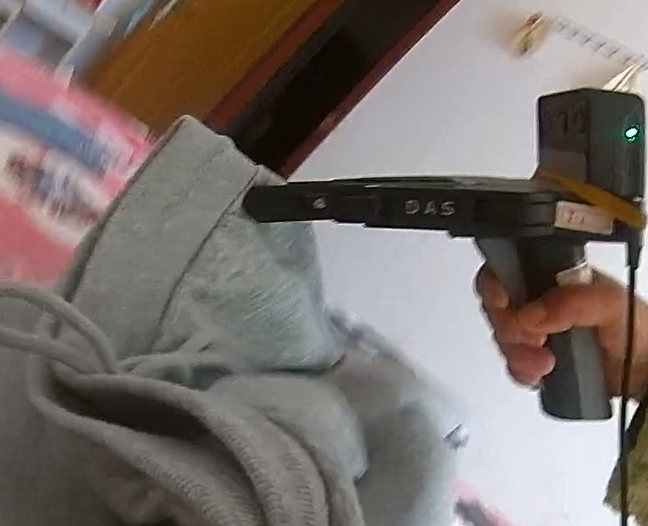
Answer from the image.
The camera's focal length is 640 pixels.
- What depth would a depth sensor at the camera report for pixel (506, 403) (metres)?
- I'd say 1.76 m.
- Tell me: pixel (157, 74) or pixel (604, 452), which is nearer the camera?
- That would be pixel (604, 452).
- is the camera less than 4 m away from pixel (604, 51)
- yep
- Is pixel (519, 8) nearer the camera than pixel (623, 81) is?
- nope
